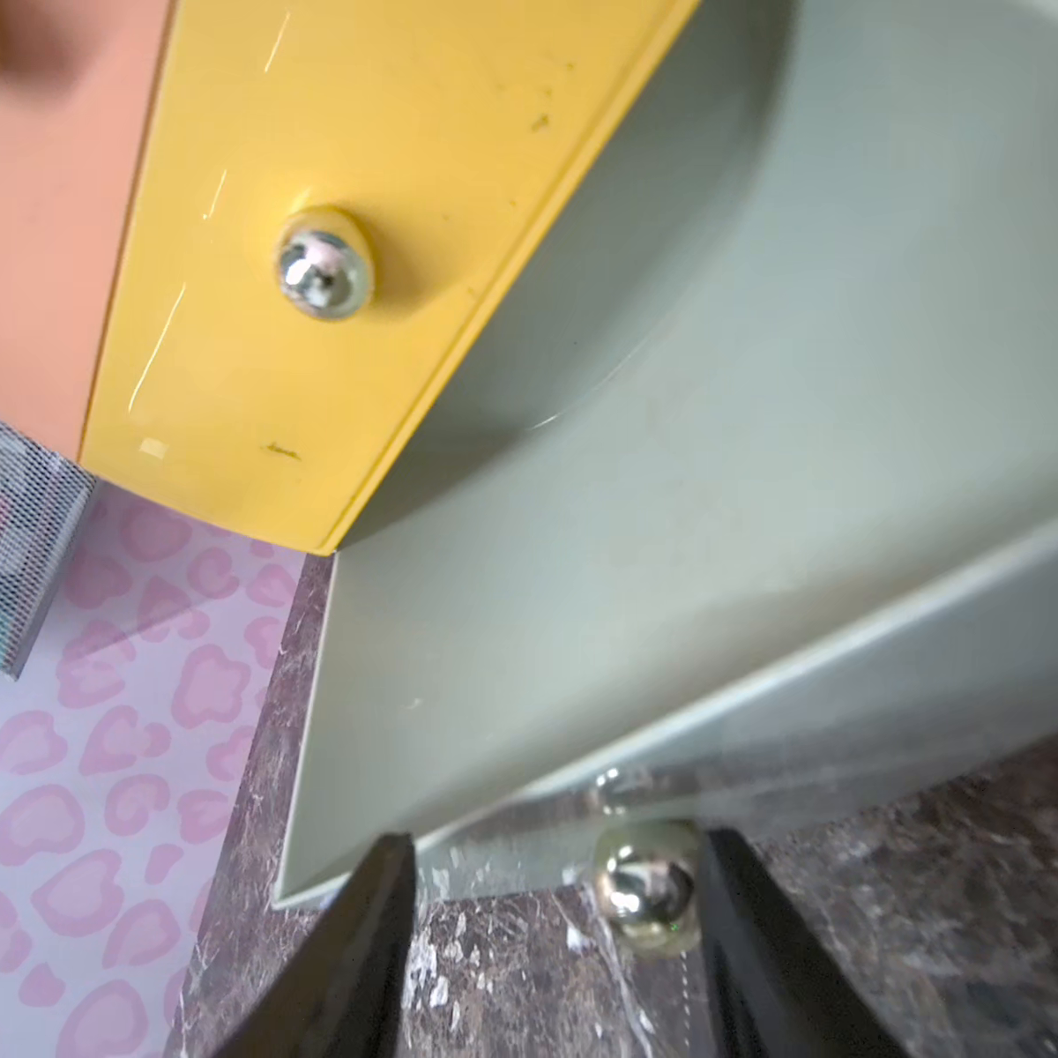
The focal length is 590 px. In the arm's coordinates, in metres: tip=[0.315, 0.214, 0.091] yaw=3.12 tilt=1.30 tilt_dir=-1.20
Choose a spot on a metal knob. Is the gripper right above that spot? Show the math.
Metal knob: at (649, 885)
Going straight down, the gripper lands at: (633, 880)
Offset right in the image ≈ 0.002 m
Offset up in the image ≈ -0.001 m
Image right, in the arm's axes = (cos(yaw), sin(yaw)) = (cos(3.12), sin(3.12)) = (-1.000, 0.022)
Image up, in the arm's axes = (-sin(yaw), cos(yaw)) = (-0.022, -1.000)
Move = offset right · image right + offset up · image up = 0.002 · (-1.000, 0.022) + (-0.001) · (-0.022, -1.000) = (-0.002, 0.001) m
New position = tip + move = (0.315, 0.214) + (-0.002, 0.001) = (0.313, 0.215) m
Distance to move = √((-0.002)² + 0.001²) = 0.002 m
Lined up (within 0.02 m)? 0.002 < 0.02, so yes
